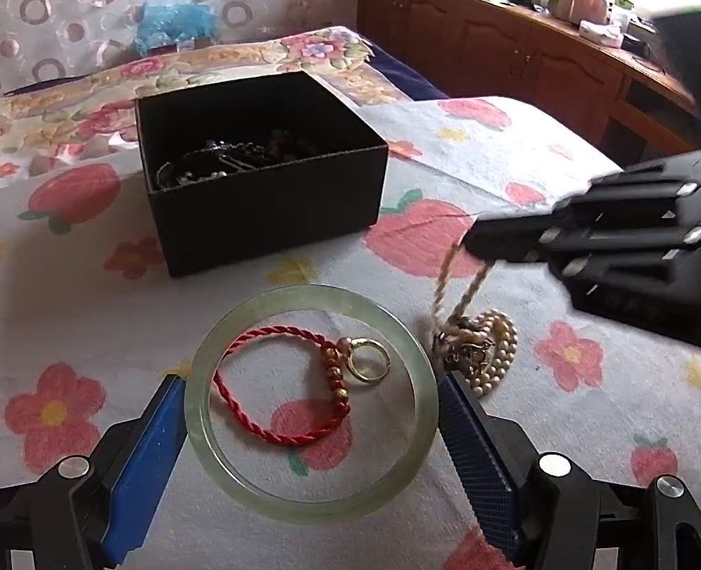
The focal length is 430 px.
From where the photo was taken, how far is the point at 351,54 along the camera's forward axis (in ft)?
3.978

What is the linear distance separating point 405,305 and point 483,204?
0.117 meters

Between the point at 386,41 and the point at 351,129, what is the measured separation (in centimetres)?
196.6

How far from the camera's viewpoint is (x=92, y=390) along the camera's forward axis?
6.53 inches

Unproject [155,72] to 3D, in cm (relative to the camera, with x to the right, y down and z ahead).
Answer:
(-55.9, -61.9, 106.2)

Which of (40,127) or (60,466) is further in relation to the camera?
(40,127)

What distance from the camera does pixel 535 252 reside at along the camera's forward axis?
168mm

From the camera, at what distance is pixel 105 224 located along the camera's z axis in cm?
24.1

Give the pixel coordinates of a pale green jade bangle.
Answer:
[312,407]

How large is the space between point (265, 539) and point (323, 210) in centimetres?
16.4

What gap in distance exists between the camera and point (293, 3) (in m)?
1.755

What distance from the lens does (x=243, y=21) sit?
1.723 metres

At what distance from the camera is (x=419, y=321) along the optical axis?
0.215 meters

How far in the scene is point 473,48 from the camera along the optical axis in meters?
1.455

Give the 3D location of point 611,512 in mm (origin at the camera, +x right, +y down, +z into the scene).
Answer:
(51, 44, 64)

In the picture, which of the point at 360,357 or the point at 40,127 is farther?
the point at 40,127

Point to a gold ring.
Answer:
(369, 361)

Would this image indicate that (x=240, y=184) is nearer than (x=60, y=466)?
No

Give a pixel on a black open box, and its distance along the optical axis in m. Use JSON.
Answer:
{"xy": [263, 174], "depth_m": 0.196}

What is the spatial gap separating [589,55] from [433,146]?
114.9 centimetres

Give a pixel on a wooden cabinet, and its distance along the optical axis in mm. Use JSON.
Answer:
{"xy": [513, 37], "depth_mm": 1273}

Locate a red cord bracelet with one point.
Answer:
[277,396]

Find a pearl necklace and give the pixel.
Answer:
(485, 336)
